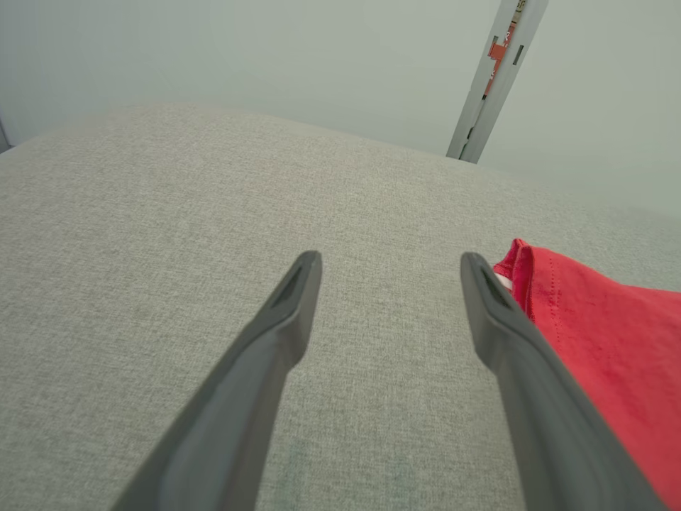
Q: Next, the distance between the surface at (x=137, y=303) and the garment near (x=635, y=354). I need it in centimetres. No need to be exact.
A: 28 cm
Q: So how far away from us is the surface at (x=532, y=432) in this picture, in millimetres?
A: 59 mm
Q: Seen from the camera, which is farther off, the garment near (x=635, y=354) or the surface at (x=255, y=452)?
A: the garment near (x=635, y=354)
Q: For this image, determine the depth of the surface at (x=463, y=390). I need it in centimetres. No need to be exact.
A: 19 cm
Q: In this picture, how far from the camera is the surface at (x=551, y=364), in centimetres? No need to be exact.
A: 6 cm
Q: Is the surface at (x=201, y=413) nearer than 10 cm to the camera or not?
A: yes
